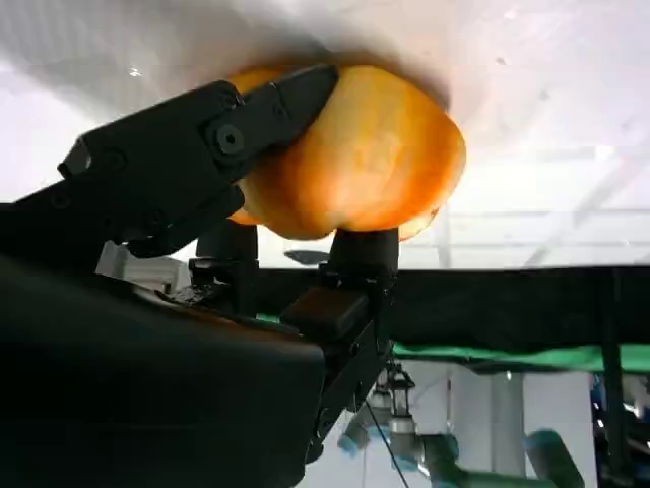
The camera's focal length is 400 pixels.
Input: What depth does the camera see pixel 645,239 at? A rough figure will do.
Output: roughly 30 cm
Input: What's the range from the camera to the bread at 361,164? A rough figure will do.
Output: roughly 11 cm
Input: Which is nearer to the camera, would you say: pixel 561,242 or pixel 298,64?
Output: pixel 298,64
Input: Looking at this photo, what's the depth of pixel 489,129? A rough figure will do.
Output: roughly 16 cm
